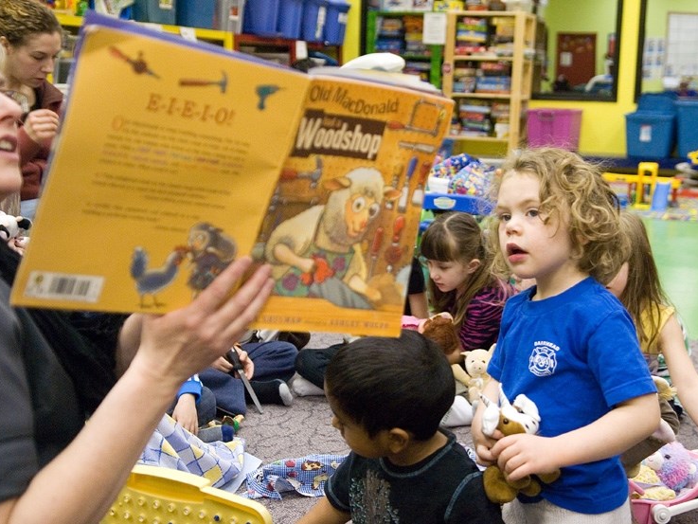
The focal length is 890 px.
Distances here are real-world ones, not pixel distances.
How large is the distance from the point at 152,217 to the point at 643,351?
1.64m

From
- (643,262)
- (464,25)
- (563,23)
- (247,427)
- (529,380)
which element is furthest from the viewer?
(563,23)

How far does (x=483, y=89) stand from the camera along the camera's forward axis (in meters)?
8.69

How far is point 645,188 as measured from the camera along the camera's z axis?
829 cm

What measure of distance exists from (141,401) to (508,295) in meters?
2.49

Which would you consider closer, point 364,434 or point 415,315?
point 364,434

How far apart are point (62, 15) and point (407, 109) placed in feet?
12.0

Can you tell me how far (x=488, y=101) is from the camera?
8821mm

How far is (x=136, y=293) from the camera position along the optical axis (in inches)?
33.7

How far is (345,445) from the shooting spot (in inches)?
111

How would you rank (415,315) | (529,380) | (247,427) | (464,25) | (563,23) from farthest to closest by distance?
(563,23) → (464,25) → (415,315) → (247,427) → (529,380)

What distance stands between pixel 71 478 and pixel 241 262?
10.4 inches

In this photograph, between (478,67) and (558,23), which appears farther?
(558,23)

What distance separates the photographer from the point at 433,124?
3.17ft

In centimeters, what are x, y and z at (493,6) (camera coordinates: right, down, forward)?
(138, -243, 850)

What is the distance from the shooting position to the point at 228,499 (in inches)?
59.2

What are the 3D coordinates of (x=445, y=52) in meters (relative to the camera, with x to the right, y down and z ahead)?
(0.93, -2.03, 8.65)

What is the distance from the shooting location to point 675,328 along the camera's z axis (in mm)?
2179

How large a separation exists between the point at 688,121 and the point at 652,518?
7524 mm

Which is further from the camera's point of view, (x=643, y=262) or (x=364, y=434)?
(x=643, y=262)

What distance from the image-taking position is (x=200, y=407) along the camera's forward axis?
2.88 m

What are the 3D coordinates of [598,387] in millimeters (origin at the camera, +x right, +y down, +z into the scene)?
(404, 203, 1454)

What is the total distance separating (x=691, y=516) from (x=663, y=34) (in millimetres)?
8744
